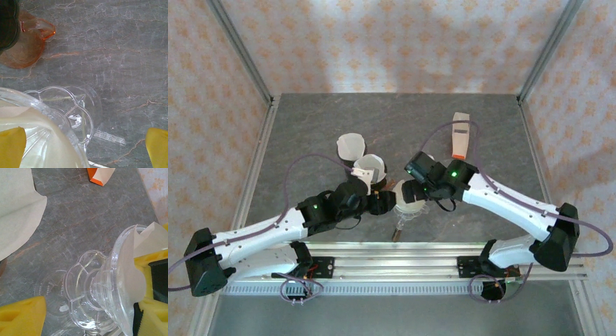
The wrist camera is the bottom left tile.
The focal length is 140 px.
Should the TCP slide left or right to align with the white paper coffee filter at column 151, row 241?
right
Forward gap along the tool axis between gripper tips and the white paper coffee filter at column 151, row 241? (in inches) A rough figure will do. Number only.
2
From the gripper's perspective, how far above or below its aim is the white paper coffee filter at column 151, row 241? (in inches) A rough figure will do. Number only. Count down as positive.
-1
